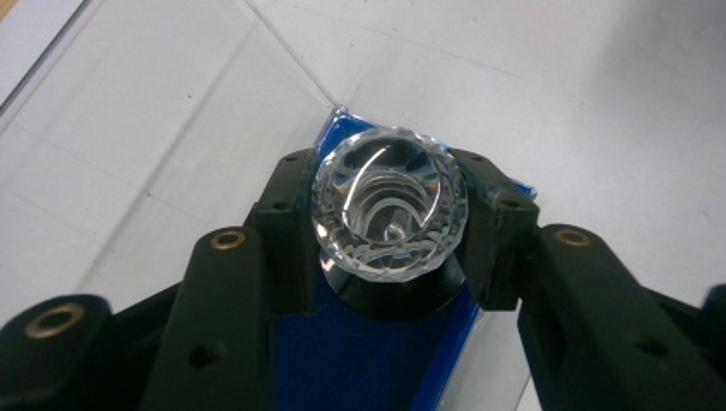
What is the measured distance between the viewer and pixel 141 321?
2.68 inches

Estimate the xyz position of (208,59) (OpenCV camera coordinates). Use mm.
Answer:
(-81, -76, 192)

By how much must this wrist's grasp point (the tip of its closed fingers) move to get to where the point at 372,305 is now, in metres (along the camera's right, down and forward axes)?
(-0.002, 0.034, 0.001)

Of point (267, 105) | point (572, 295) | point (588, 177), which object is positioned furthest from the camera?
point (267, 105)

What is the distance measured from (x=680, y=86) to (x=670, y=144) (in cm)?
2.7

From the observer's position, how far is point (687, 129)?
5.89 inches

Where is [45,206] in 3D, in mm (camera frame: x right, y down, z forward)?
(-157, 0, 182)

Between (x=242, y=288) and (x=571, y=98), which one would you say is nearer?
(x=242, y=288)

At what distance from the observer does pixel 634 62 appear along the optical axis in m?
0.160

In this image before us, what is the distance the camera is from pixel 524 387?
13.3 centimetres

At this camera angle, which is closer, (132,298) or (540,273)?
(540,273)

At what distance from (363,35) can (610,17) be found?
4.45 inches

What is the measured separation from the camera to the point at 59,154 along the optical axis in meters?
0.189

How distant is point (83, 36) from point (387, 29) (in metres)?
0.173

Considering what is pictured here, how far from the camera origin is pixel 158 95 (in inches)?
7.50

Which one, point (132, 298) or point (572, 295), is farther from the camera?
point (132, 298)

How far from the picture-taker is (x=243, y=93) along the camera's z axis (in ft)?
0.602

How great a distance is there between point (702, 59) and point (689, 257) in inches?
3.41

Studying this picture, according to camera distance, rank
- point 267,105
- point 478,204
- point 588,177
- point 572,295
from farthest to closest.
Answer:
point 267,105, point 588,177, point 478,204, point 572,295

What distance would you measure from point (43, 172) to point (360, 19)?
7.03 inches

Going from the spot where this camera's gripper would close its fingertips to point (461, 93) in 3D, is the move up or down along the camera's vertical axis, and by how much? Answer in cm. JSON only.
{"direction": "up", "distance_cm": 4.6}

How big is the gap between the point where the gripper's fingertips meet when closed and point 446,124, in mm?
72

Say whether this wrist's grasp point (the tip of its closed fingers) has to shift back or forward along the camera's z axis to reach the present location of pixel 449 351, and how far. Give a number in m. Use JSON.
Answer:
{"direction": "forward", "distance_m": 0.018}

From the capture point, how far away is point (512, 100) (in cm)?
16.3

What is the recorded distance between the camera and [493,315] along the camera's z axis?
141mm

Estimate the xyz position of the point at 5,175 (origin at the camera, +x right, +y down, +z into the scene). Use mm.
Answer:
(-184, -16, 190)

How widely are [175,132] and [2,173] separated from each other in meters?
0.096
